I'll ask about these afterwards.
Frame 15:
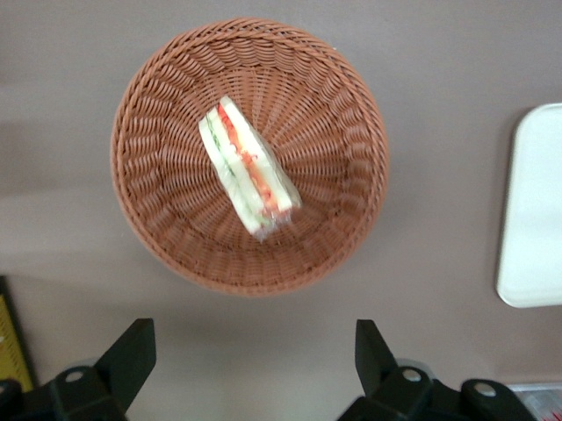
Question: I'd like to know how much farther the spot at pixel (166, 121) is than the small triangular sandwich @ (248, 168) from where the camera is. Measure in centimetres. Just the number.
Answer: 7.0

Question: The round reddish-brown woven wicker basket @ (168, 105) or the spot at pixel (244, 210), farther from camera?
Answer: round reddish-brown woven wicker basket @ (168, 105)

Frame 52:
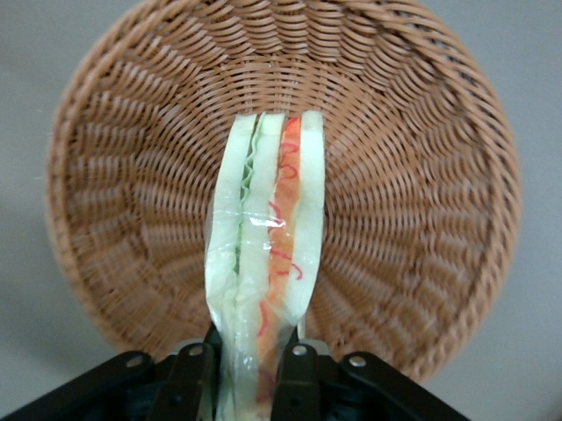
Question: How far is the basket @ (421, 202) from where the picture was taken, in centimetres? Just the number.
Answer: 24.0

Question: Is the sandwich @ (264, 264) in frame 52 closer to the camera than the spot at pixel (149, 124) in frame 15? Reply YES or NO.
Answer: YES

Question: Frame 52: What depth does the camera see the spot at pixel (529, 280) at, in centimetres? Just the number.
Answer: 26.6

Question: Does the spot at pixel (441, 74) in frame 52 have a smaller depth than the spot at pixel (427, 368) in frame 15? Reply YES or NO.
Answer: YES

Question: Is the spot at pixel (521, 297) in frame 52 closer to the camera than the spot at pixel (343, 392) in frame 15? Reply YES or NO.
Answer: YES

